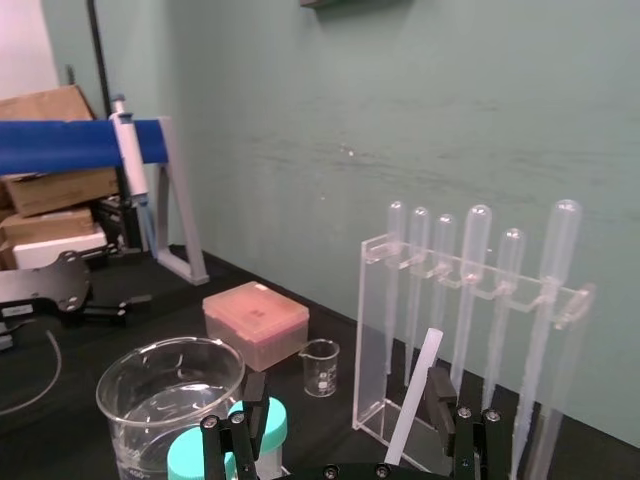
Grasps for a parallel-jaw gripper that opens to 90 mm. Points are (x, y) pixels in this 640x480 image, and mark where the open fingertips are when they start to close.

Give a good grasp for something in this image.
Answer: [[291, 372], [347, 372]]

